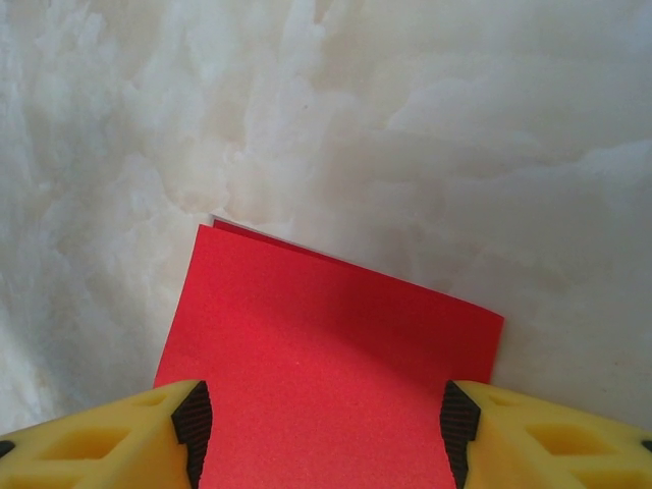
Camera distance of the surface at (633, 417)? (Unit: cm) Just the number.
7.5

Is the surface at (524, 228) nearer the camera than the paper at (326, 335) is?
yes

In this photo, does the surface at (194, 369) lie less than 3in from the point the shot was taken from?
no

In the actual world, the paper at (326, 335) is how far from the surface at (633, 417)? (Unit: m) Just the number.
0.069

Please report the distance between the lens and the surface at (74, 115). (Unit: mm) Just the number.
193

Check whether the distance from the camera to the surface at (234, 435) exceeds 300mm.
no

